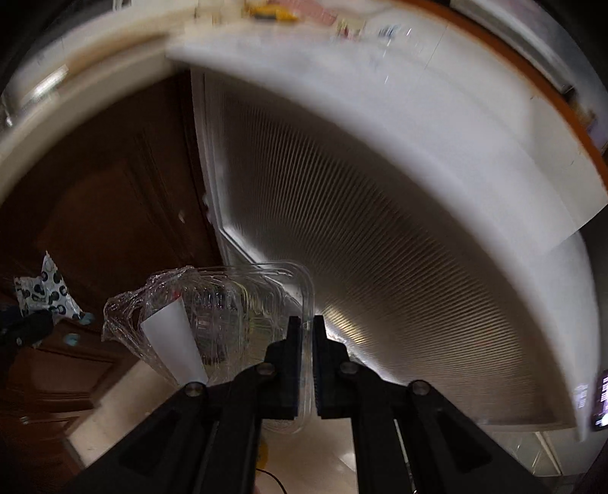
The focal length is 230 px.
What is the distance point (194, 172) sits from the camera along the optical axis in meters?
0.316

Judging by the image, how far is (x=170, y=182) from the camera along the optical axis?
0.295 metres

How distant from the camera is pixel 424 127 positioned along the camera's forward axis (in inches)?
4.57

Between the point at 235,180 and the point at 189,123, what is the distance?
0.353ft

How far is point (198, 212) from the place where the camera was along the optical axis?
398mm

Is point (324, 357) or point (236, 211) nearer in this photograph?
point (324, 357)

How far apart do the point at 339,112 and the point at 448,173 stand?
0.063 m

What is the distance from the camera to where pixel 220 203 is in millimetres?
329

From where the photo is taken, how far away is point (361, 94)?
116mm

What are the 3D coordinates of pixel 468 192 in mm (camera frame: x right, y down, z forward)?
(84, -35, 94)

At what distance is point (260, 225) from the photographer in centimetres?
27.8

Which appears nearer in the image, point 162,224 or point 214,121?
point 214,121

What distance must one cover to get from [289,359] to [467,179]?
129 millimetres

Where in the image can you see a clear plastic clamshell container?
[227,315]

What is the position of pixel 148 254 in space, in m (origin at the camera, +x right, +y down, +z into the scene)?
(-0.289, -0.012, 0.358)

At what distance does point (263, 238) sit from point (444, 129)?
23.9 cm

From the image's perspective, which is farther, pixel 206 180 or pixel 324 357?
pixel 206 180

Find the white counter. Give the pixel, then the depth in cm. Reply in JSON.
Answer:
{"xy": [456, 95], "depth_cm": 17.6}

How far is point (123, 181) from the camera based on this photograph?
21.9 centimetres
